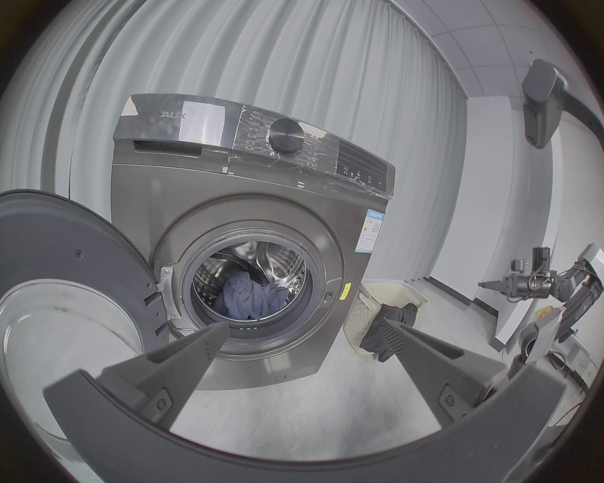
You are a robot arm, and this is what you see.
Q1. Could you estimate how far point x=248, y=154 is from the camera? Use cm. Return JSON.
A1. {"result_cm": 23.4}

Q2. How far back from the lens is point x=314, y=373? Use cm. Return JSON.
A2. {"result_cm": 58.0}

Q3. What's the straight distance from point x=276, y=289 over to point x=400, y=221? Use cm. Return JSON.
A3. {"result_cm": 121.1}

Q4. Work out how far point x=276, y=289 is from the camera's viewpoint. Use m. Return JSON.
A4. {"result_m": 0.628}

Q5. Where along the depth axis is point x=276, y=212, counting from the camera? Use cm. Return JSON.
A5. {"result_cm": 30.3}

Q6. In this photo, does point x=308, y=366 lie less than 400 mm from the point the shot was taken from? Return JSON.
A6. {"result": false}

